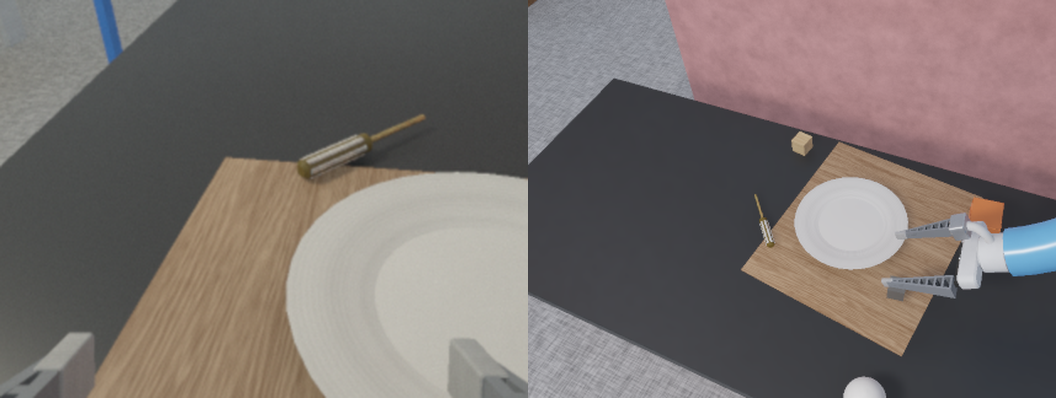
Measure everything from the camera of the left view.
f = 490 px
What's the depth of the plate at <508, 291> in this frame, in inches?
Around 10.7in.
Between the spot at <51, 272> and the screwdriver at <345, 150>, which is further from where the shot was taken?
the screwdriver at <345, 150>
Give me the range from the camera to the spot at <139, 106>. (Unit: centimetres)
52.0cm or so.
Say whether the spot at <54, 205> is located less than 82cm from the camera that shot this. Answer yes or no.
Yes
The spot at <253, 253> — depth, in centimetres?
That's 31.7cm.
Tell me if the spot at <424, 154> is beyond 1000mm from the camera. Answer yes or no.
No
